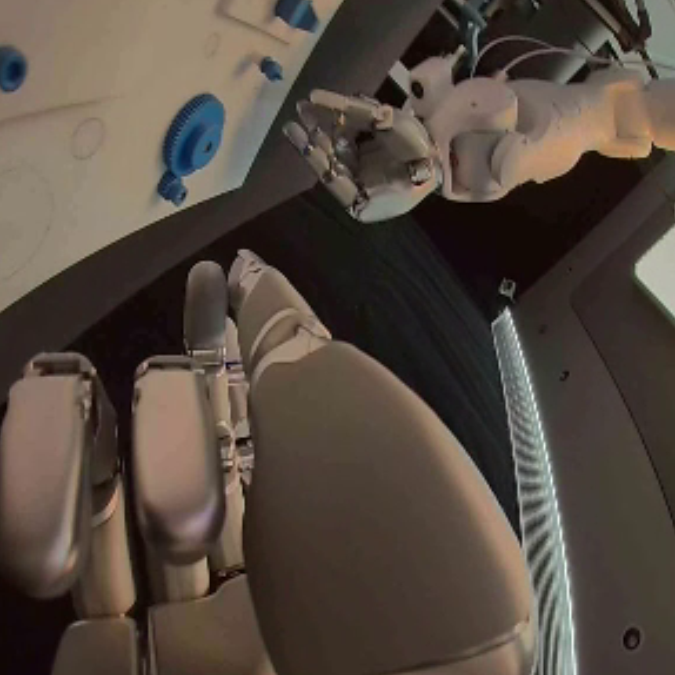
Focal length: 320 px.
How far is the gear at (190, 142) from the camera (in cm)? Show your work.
True span ≈ 6.1 cm
Edge pixels: (170, 173), (218, 101)
Apparent span = √((218 - 170)² + (173 - 101)²) = 87 px
Distance from the camera = focal length · true span / apparent span = 320 · 6.1 / 87 = 22.4 cm
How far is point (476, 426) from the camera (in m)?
1.69
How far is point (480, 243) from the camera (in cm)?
268.5
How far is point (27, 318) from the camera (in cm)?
18.4
